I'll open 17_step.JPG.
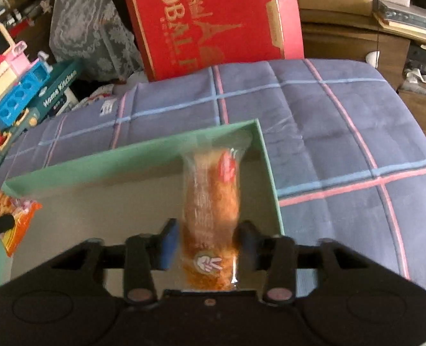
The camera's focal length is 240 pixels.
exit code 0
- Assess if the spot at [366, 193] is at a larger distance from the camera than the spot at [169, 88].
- nope
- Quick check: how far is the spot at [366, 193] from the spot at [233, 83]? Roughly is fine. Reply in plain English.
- About 0.24 meters.
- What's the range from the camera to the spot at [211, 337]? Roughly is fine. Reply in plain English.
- The depth is 0.04 meters.
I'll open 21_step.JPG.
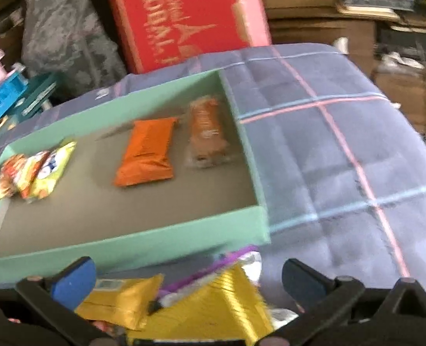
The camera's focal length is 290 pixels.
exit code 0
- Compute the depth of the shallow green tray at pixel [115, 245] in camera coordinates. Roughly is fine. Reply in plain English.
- I'd estimate 0.23 meters.
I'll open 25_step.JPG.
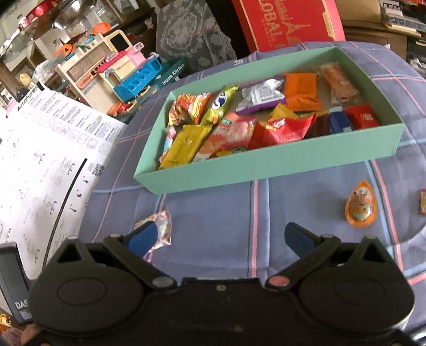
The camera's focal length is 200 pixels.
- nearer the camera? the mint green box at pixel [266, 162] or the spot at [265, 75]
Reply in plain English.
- The mint green box at pixel [266, 162] is nearer.
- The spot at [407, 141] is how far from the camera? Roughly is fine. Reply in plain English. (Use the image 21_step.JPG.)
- The spot at [407, 141] sits about 0.30 meters away.
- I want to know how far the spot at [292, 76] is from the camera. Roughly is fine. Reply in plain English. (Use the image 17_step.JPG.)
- 0.33 meters, roughly.
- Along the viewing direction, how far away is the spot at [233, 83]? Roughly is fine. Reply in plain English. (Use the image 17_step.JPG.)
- The depth is 0.34 meters.
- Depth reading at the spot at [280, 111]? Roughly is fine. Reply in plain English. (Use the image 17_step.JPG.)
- Looks like 0.29 meters.
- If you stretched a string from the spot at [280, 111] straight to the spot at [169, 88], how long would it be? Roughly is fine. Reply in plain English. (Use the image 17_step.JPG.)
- About 0.19 meters apart.
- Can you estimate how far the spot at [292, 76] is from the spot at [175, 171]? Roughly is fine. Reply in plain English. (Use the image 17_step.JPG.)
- Estimated: 0.23 meters.
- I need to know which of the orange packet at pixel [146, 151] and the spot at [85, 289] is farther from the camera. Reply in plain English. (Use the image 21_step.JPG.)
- It's the orange packet at pixel [146, 151].
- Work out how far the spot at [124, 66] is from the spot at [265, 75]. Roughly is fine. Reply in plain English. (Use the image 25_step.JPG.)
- roughly 0.81 meters
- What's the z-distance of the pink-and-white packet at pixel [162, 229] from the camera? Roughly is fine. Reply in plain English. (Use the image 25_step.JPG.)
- It's roughly 0.27 meters from the lens.
